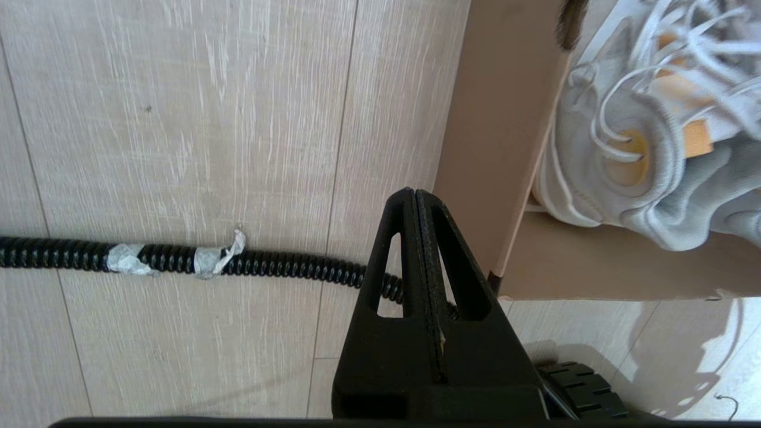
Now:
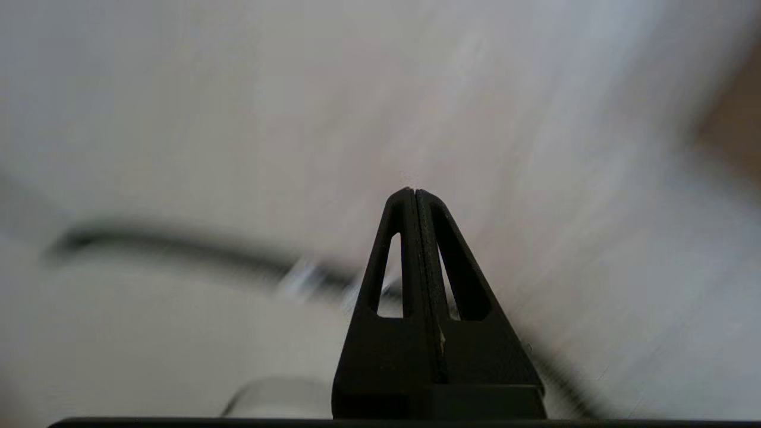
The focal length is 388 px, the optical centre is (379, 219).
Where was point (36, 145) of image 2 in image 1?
out of view
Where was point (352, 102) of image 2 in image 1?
[134, 24]
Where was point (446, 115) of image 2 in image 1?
[251, 29]
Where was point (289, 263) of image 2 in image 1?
[110, 250]
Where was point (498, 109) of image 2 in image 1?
[306, 17]
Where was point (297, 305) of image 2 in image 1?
[136, 305]
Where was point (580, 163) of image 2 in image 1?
[404, 70]
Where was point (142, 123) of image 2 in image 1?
out of view
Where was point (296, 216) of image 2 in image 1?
[102, 185]
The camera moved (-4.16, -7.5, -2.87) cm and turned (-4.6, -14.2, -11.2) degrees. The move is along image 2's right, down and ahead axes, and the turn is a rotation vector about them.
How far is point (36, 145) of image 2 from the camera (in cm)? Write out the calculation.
In image 1: out of view, so can't triangulate
Estimated depth ~ 32.2 cm
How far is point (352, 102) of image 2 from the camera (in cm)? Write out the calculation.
In image 1: (134, 24)
Lens distortion: small
With the camera's turn undone = (134, 24) rotated by (4.6, 14.2, 11.2) degrees = (285, -27)
Shift in y = -27 - 102 = -129 px
Pixels from centre = -27 - 219 = -246 px
Depth = (focal length * move down - pixels from centre * move ahead) / shift = (388 * (-7.5) - (-246) * (-2.87)) / (-129) = (-2910 - 706.02) / (-129) = -3616.02 / (-129) = 28.0 cm
